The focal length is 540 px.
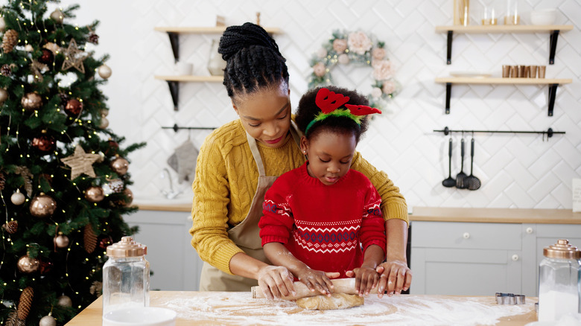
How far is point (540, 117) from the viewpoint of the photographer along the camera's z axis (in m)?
3.32

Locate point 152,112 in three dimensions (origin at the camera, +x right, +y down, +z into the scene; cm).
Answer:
(-92, -34, 362)

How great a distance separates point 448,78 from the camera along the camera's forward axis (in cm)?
320

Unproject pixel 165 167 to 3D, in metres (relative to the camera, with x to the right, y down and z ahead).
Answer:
(-0.83, 0.03, 3.62)

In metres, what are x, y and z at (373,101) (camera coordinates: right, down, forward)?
(0.51, -0.38, 3.37)

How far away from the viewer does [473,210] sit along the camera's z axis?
10.6 feet

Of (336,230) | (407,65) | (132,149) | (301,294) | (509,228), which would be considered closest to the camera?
(301,294)

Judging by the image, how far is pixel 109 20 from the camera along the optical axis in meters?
3.55

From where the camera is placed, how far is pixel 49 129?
87.4 inches

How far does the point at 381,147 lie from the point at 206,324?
2468 mm

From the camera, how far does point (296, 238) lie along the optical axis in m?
1.51

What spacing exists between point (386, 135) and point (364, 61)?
0.48 m

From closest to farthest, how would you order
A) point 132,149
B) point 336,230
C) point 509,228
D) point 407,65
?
1. point 336,230
2. point 132,149
3. point 509,228
4. point 407,65

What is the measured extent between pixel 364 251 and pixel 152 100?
248 centimetres

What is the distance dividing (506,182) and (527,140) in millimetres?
289

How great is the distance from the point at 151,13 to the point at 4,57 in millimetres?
1578

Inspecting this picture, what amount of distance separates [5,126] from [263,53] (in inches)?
51.7

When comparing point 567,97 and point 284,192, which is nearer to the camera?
point 284,192

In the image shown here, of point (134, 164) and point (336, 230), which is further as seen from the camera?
point (134, 164)

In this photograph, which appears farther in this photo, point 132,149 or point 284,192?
point 132,149

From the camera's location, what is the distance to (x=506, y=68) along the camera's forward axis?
126 inches

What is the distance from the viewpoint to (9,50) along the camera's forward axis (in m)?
2.12

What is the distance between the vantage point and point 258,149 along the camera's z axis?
5.20 feet
